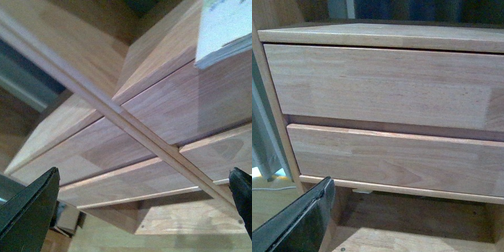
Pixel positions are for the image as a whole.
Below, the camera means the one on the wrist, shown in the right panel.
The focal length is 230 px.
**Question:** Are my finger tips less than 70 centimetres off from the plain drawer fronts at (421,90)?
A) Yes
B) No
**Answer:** A)

